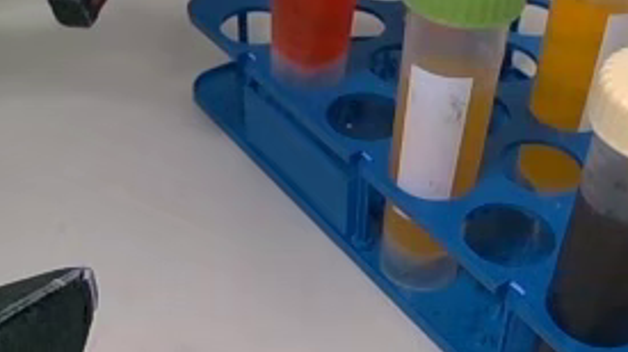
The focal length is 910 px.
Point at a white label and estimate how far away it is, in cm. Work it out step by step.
Pixel: (437, 106)
Opposite edges: (404, 130), (463, 140)
Span in the image = √((463 − 404)² + (140 − 130)²) = 60 px
Real span ≈ 1.7 cm
Depth = focal length × real span ÷ span in the image = 910 × 1.7 ÷ 60 = 25.8 cm
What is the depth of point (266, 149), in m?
0.345
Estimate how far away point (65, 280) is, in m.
0.094
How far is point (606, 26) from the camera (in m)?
0.284
